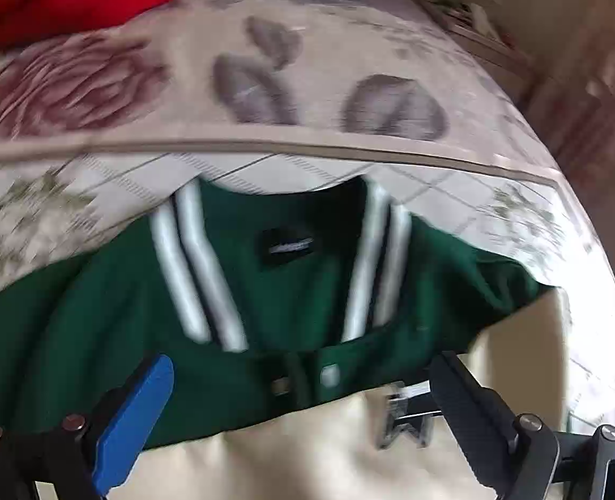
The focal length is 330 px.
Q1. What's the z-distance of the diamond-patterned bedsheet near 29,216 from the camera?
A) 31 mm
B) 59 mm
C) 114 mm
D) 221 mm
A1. D)

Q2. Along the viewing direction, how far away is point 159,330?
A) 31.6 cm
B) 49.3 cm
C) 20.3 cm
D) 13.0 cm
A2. C)

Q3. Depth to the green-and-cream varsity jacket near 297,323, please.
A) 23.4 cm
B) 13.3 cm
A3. A)

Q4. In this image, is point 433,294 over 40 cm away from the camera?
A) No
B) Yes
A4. A)

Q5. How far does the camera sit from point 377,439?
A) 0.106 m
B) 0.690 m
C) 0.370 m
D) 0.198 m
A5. D)

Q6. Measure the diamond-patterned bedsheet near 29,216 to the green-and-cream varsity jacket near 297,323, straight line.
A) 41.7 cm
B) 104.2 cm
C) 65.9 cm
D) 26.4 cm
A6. D)

